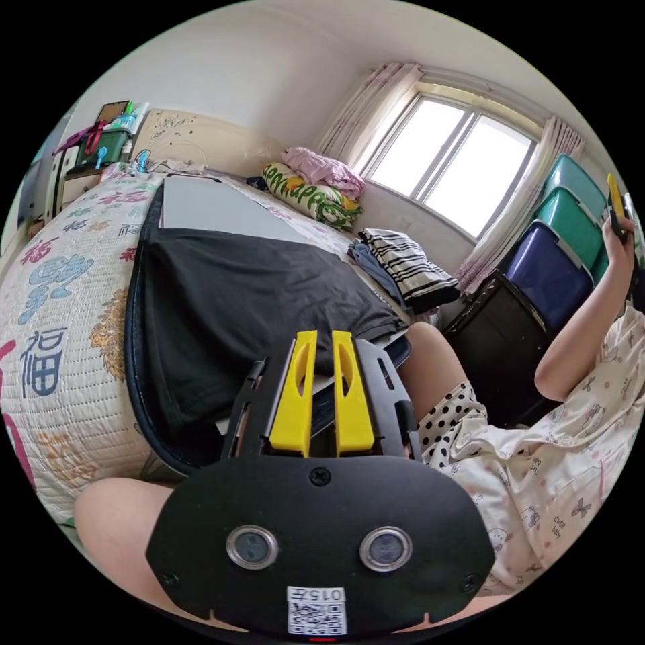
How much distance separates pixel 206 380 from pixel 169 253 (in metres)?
0.249

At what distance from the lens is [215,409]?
0.162m

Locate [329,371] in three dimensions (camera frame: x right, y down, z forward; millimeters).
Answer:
(6, 60, 271)

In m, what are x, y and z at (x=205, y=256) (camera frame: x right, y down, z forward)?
(-0.231, -0.142, 0.307)

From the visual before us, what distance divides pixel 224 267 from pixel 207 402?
0.258 meters

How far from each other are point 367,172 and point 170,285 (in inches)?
114.57

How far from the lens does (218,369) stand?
19.4 cm

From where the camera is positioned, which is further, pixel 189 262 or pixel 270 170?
pixel 270 170

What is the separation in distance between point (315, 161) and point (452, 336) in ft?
6.620

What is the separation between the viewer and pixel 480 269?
3.836 feet

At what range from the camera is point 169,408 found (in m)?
0.139

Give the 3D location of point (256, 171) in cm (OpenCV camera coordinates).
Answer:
(-96.0, -222.4, 198.8)

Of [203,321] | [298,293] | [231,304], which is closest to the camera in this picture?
[203,321]

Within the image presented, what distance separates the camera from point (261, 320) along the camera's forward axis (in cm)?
27.6

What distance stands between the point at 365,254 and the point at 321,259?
1.389 feet

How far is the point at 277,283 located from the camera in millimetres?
369

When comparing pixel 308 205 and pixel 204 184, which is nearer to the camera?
pixel 204 184

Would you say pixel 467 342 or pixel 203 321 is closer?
pixel 203 321

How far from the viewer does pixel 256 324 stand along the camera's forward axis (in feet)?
0.866

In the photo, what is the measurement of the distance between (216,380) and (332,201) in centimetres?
198.9

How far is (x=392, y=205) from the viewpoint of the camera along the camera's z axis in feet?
5.709

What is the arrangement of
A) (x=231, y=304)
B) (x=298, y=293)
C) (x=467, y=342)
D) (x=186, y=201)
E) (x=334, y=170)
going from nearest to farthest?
(x=231, y=304) < (x=298, y=293) < (x=186, y=201) < (x=467, y=342) < (x=334, y=170)

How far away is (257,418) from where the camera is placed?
0.222ft
